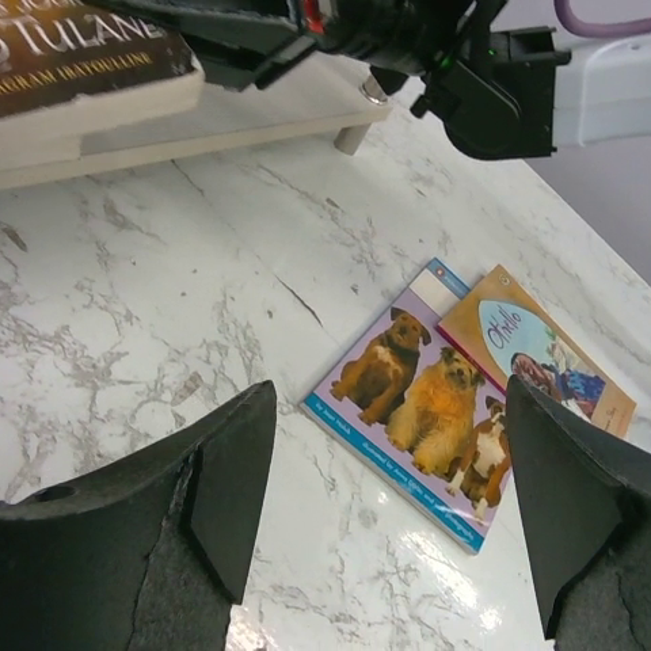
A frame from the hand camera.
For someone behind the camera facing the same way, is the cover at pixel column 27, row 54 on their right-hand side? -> No.
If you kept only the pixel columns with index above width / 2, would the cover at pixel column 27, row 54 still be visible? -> No.
